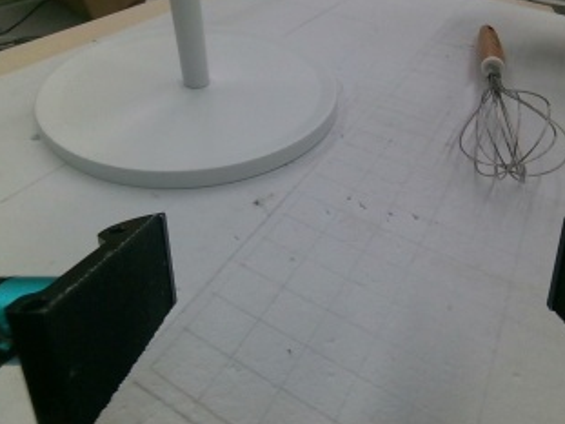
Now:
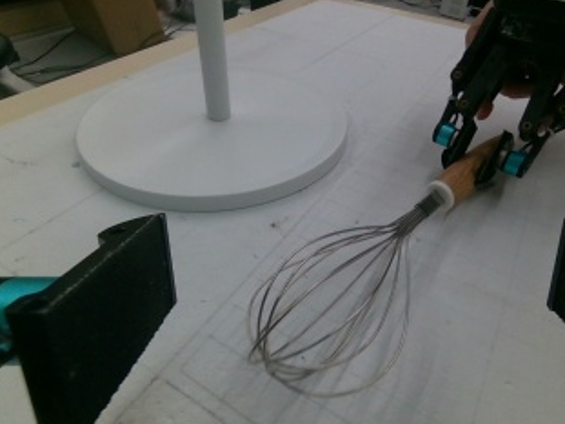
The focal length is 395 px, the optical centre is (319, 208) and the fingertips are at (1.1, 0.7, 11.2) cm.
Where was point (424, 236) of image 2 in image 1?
[422, 213]
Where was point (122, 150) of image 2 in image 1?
[87, 120]
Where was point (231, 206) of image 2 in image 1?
[210, 182]
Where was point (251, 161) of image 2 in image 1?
[232, 132]
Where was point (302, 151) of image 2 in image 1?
[288, 121]
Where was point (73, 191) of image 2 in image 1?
[31, 167]
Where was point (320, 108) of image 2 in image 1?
[308, 74]
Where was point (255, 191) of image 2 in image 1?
[235, 166]
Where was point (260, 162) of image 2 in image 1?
[242, 133]
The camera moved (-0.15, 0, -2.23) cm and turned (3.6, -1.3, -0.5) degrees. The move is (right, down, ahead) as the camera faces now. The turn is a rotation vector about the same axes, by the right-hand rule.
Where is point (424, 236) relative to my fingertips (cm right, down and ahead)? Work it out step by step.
Match in image 1: (422, 213)
Lens distortion: small
Without the rotation = (422, 213) rotated by (-3.6, 1.3, 0.5) degrees = (432, 239)
Shift in x = 432 - 424 = 8 px, too small to triangulate
Depth ~ 24.3 cm
Right of the camera = (x - centre x) * depth / focal length = (424 - 319) * 24.3 / 395 = 6.5 cm
Down from the camera = (y - centre y) * depth / focal length = (236 - 208) * 24.3 / 395 = 1.7 cm
From the fingertips = (right, down, depth) - fingertips = (6.5, 1.7, 24.3) - (1.1, 0.7, 11.2) = (5.4, 1.0, 13.1) cm
Is that point where the fingertips would close? no
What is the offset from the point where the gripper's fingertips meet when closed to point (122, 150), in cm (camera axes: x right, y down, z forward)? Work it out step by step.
Match in image 1: (87, 120)
Lens distortion: small
Without the rotation = (87, 120) rotated by (-3.6, 1.3, 0.5) degrees = (102, 145)
Shift in x = 102 - 122 = -20 px
Pixels from centre = 102 - 319 = -217 px
Depth = (focal length * move right - pixels from centre * move ahead) / shift = (395 * (-0.15) - (-217) * (-2.23)) / (-20) = (-59.25 - 483.91) / (-20) = -543.16 / (-20) = 27.2 cm
Right of the camera = (x - centre x) * depth / focal length = (122 - 319) * 27.2 / 395 = -13.6 cm
Down from the camera = (y - centre y) * depth / focal length = (150 - 208) * 27.2 / 395 = -4.0 cm
From the fingertips = (right, down, depth) - fingertips = (-13.6, -4.0, 27.2) - (1.1, 0.7, 11.2) = (-14.7, -4.7, 16.0) cm
Is that point where the fingertips would close? no
